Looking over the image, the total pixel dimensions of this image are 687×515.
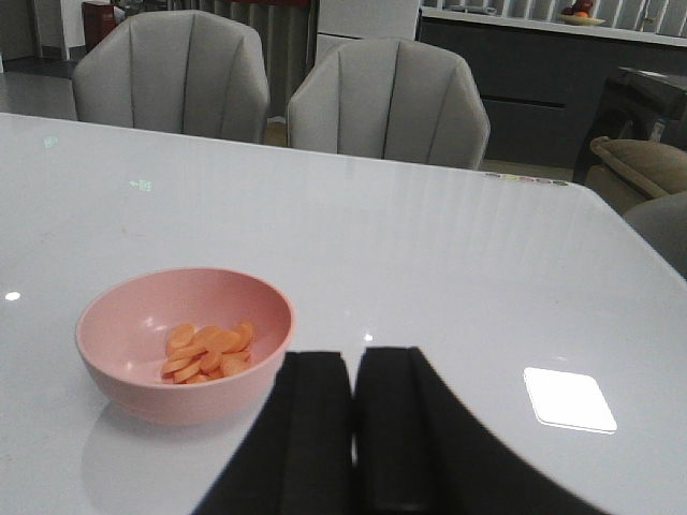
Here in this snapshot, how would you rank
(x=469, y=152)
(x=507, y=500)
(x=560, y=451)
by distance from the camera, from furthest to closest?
(x=469, y=152), (x=560, y=451), (x=507, y=500)

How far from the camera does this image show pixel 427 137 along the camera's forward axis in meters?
1.277

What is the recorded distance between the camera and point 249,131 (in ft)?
4.180

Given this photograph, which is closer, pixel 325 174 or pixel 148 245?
pixel 148 245

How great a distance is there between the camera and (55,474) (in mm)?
296

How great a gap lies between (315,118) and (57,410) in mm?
1004

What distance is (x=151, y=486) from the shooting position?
0.295 meters

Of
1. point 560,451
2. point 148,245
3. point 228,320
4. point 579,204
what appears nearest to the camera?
point 560,451

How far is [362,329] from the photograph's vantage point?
450 millimetres

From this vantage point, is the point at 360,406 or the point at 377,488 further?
the point at 360,406

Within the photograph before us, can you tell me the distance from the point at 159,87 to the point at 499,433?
1.255 meters

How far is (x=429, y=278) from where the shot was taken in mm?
546

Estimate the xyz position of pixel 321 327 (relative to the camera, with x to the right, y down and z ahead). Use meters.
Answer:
(-0.016, 0.070, 0.447)

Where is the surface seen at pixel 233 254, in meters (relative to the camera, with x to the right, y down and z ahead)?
(-0.111, 0.010, 0.549)

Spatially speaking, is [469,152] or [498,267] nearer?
[498,267]

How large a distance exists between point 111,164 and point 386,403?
29.30 inches

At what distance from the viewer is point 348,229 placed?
25.07 inches

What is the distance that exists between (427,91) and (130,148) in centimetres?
72.8

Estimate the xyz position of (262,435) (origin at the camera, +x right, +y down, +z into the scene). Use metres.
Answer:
(-0.013, 0.031, 0.088)

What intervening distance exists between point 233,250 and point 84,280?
0.472 ft

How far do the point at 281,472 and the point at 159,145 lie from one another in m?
0.845

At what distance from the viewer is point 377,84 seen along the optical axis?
129.3 centimetres

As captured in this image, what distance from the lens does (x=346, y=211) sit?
68.4cm
